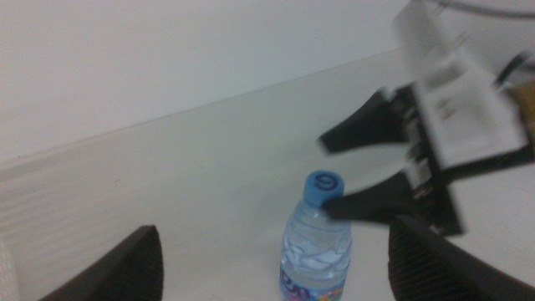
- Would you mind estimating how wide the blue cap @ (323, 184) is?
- 3.3 centimetres
